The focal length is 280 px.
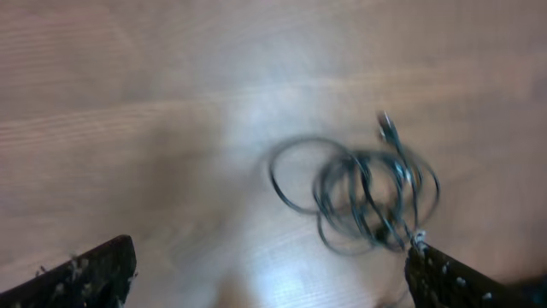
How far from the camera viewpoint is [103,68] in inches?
13.26

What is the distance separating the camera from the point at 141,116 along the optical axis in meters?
0.347

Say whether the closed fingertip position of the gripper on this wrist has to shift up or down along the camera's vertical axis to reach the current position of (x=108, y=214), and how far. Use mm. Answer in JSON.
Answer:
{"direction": "down", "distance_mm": 42}

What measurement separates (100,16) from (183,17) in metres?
0.097

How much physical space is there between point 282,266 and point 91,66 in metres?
0.358

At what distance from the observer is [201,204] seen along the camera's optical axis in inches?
14.42

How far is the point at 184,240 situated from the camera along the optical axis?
36.6 centimetres

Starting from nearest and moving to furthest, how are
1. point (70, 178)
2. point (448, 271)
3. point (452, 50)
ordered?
point (448, 271)
point (70, 178)
point (452, 50)

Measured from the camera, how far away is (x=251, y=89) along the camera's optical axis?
0.367 metres

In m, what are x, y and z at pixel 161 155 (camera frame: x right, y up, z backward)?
(-0.145, -0.001, -0.354)

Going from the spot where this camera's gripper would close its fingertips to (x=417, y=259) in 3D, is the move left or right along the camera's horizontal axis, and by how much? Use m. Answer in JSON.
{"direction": "right", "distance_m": 0.047}

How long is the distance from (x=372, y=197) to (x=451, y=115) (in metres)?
0.175

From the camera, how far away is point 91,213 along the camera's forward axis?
345 millimetres

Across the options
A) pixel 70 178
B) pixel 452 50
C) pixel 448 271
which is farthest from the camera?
pixel 452 50

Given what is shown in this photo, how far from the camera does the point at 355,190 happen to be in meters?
0.400

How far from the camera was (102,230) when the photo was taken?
0.348 metres

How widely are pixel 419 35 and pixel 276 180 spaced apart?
296 millimetres

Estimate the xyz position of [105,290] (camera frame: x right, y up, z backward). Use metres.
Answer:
(-0.050, -0.040, -0.081)

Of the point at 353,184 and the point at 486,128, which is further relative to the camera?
the point at 486,128

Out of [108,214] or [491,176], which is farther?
[491,176]

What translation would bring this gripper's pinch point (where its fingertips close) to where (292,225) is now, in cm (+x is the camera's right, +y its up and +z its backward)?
(2.7, -6.5, -29.3)

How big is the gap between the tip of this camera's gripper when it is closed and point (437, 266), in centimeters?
5.0

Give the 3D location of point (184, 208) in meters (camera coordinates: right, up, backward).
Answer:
(-0.118, -0.070, -0.363)

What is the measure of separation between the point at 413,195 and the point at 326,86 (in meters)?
0.209

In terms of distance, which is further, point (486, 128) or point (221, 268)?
point (486, 128)

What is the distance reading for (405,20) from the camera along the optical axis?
39.6 centimetres

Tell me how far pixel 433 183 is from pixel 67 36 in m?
0.531
